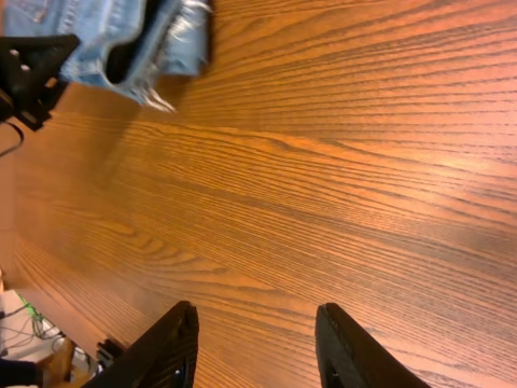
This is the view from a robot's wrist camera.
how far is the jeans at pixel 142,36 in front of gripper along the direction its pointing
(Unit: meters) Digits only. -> 0.353
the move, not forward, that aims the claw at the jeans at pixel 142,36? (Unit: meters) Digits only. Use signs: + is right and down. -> -0.128, -0.069
